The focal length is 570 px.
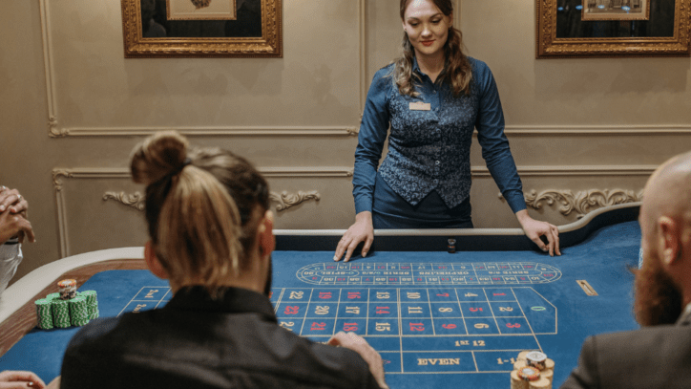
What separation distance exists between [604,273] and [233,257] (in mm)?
1572

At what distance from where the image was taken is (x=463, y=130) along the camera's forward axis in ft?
8.36

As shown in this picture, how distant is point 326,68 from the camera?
12.9 ft

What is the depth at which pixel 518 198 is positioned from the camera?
2.53 metres

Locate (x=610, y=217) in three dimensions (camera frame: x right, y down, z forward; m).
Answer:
(1.25, 0.11, 2.59)

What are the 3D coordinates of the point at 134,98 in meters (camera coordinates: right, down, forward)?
(-1.46, -0.67, 4.10)

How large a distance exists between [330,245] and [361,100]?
69.5 inches

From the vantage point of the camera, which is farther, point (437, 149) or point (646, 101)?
point (646, 101)

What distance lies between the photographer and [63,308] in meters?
1.74

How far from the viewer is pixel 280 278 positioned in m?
2.08

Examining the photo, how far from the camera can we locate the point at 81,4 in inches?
158

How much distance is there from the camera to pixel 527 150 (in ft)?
12.9

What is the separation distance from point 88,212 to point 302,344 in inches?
150

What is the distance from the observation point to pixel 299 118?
403 cm

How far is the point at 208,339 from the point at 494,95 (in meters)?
2.05

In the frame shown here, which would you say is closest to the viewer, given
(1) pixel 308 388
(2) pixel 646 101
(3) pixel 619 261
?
(1) pixel 308 388

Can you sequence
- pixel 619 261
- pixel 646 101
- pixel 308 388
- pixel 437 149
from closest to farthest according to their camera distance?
pixel 308 388 → pixel 619 261 → pixel 437 149 → pixel 646 101

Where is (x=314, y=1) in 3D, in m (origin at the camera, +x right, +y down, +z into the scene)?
(-0.21, -1.31, 3.85)

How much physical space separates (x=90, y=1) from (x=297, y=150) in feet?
5.63

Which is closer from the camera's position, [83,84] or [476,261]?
[476,261]

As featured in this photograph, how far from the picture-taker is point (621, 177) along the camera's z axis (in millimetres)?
3910

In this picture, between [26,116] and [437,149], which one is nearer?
[437,149]

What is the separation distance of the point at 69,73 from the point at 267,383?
3881 millimetres
